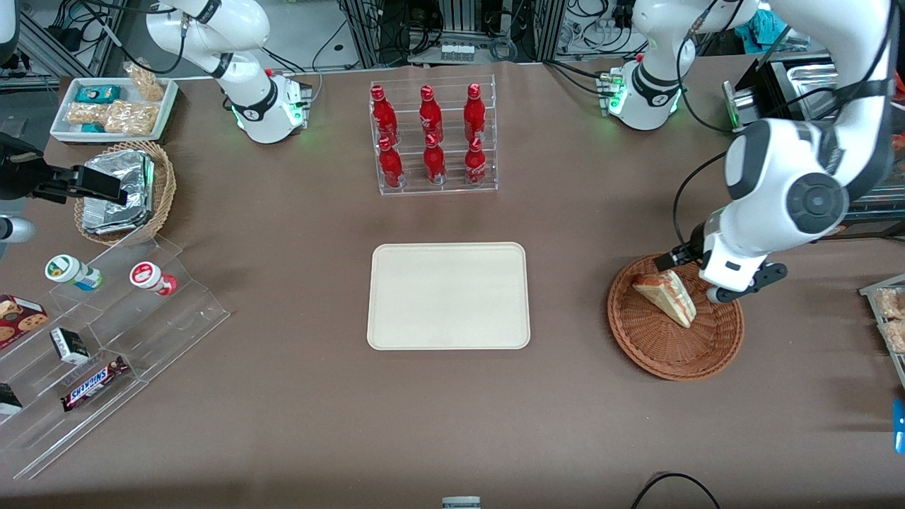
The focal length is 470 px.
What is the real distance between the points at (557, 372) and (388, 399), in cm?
37.9
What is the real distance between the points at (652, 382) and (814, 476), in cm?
34.6
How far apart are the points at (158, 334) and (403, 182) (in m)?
0.692
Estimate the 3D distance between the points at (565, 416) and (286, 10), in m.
2.467
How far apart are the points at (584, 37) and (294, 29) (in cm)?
147.5
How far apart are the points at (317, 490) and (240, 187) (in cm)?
79.0
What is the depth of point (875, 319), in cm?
104.0
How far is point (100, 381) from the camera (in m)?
1.021
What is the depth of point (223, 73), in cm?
108.0
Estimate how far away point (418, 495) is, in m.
0.951
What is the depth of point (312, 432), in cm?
101.0
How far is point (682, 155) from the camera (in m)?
1.232
